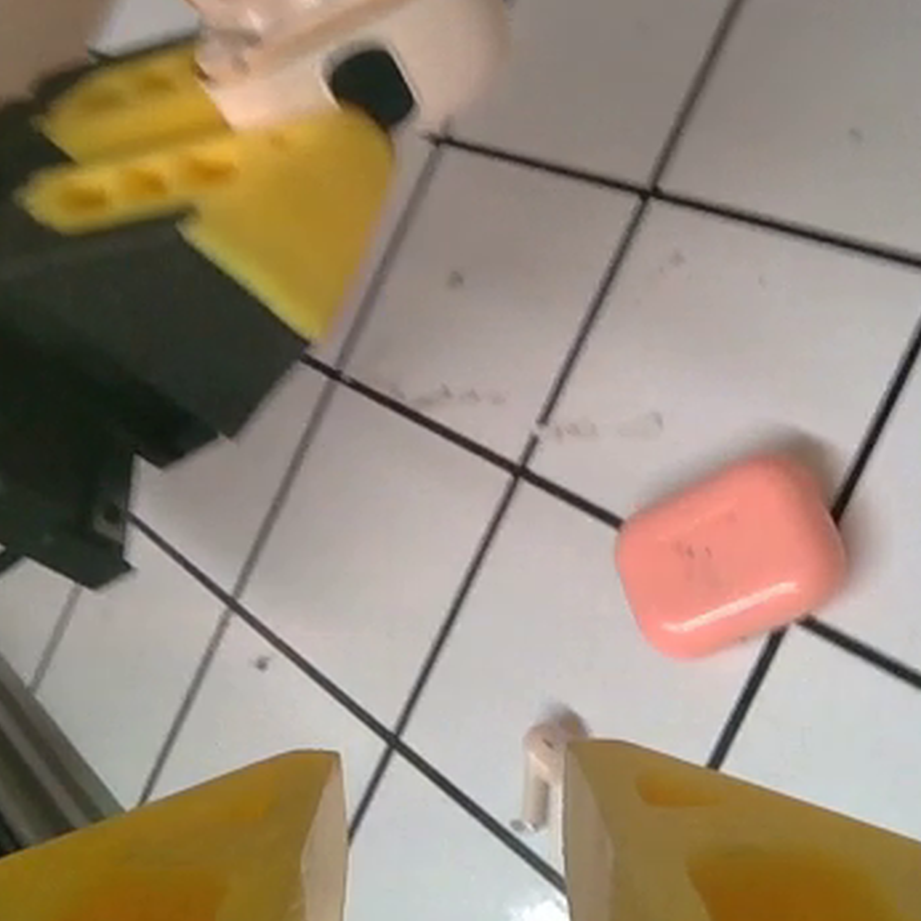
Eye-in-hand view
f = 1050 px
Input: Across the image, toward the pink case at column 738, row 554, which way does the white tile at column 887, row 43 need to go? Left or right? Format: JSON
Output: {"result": "left"}
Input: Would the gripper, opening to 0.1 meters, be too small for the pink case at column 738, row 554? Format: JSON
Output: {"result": false}
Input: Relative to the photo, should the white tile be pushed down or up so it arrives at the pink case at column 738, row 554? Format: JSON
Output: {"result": "down"}
